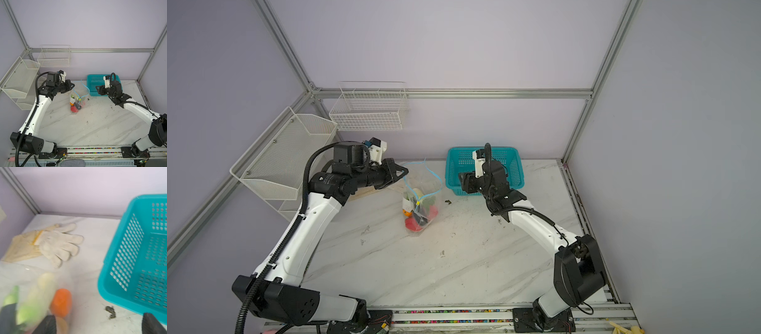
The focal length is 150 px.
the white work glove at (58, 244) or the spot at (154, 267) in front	The spot at (154, 267).
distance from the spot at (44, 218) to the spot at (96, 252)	35.7 cm.
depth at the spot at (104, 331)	33.1 cm.
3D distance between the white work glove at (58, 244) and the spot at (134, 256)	28.2 cm.
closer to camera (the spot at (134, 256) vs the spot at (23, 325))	The spot at (23, 325).
